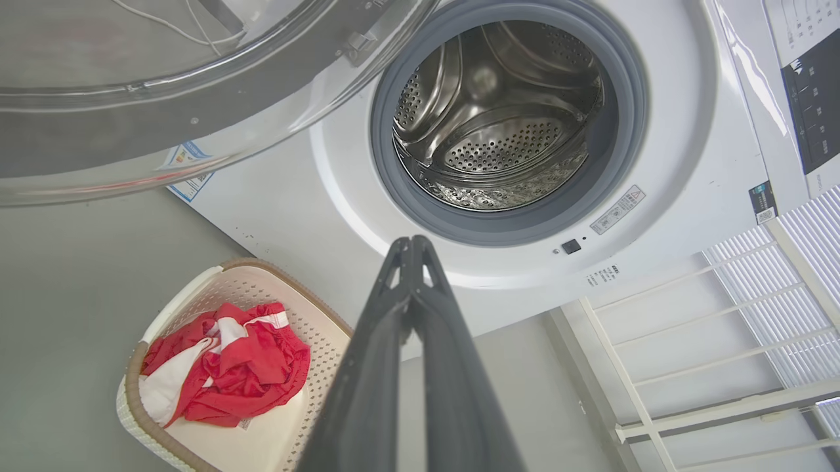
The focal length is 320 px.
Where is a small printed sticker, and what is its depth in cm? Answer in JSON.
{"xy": [625, 204], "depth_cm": 45.0}
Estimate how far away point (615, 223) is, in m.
0.469
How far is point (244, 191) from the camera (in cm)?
50.8
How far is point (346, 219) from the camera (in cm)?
51.2
